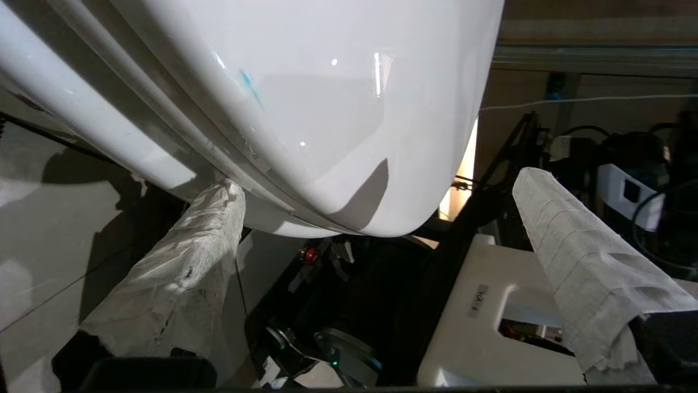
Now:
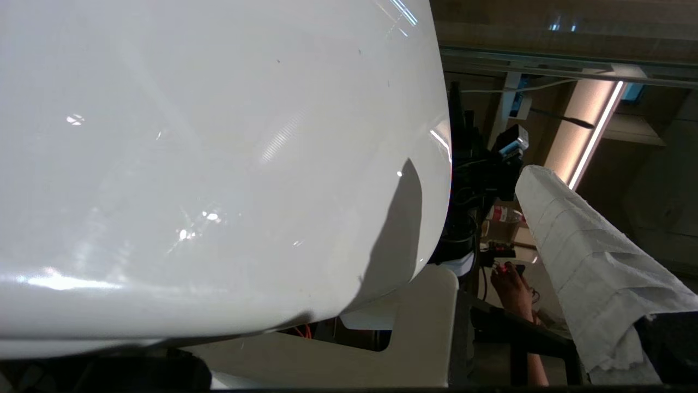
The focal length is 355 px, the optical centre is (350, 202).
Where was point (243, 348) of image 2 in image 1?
[482, 349]
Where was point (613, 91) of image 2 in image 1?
out of view
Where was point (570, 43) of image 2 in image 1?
out of view
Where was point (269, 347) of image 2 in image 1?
[514, 353]
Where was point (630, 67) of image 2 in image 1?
out of view
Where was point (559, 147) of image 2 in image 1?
out of view
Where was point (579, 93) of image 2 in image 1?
out of view
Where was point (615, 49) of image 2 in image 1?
out of view
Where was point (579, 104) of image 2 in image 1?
out of view
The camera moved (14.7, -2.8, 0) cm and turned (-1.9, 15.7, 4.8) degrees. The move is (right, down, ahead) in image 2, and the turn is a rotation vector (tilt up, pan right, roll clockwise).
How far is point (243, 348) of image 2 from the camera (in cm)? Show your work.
Same point in image 1: (482, 349)
Lens distortion: small
Corrected for the turn = (482, 349) rotated by (1.9, -15.7, -4.8) degrees = (389, 320)
Disparity in x = 389 - 243 = 146 px
Pixels from centre = 389 - 350 = 39 px
Depth = (focal length · move right - pixels from centre · move ahead) / disparity = (355 · 14.7 - 39 · 0) / 146 = (5218.5 - 0) / 146 = 5218.5 / 146 = 35.7 cm
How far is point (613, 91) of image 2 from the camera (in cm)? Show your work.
Same point in image 1: out of view, so can't triangulate
Depth by eye ≈ 154.7 cm
